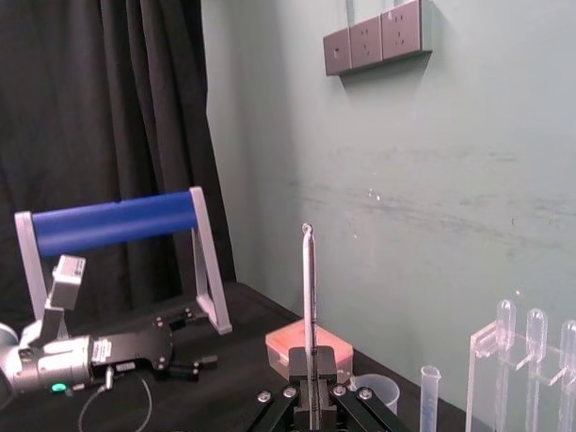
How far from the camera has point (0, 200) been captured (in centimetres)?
114.4

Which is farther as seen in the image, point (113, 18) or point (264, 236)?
point (264, 236)

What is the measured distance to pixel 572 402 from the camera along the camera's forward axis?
0.874 ft

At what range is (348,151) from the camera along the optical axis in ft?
3.011

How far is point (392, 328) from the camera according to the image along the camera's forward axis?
2.994 feet

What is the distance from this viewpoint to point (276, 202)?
4.106 feet

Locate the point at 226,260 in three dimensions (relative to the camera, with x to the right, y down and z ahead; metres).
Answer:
(-0.182, 0.131, 1.094)

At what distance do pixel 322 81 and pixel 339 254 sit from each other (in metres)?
0.460

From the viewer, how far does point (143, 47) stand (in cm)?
99.7

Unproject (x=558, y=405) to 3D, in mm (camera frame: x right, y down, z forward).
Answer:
(425, 297, 569)

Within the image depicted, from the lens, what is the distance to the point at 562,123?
54.0 centimetres

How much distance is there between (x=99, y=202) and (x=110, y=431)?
2.784 ft

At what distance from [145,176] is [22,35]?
53.3 centimetres

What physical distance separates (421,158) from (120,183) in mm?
859

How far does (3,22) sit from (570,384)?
1.468 meters

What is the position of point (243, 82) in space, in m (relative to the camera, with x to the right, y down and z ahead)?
(-0.152, -0.454, 1.268)

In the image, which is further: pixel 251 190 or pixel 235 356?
pixel 251 190

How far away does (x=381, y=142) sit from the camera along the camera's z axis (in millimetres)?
827

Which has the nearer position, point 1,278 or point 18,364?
point 18,364

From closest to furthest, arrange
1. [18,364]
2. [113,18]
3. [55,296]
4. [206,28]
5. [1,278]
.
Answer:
[55,296] → [18,364] → [113,18] → [1,278] → [206,28]

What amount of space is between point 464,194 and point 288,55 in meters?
0.628

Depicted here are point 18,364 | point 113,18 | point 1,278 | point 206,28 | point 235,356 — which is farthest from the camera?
point 206,28

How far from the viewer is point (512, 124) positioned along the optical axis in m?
0.596
